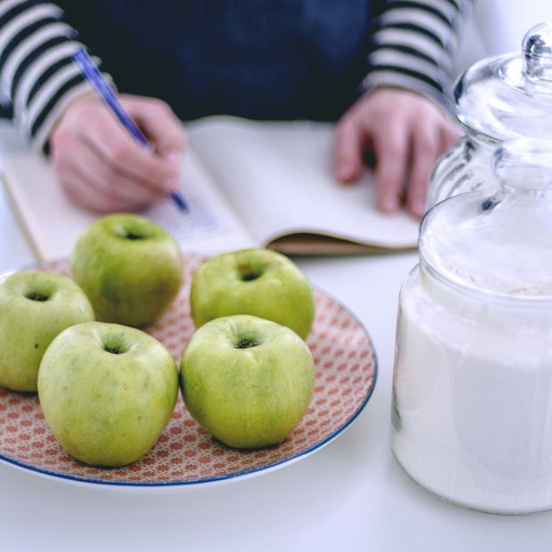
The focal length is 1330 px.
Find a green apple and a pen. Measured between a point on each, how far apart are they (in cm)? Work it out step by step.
Green apple: at (108, 391), depth ≈ 66.7 cm
Pen: at (116, 107), depth ≈ 95.6 cm
Difference in the image plane ≈ 18.2 cm
Depth difference = 95.6 − 66.7 = 28.9 cm
Distance = √(difference in the image plane² + depth difference²) = √(18.2² + 28.9²) = 34.2 cm
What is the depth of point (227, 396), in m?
0.682
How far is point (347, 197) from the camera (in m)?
0.966
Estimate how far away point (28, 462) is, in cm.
68.0
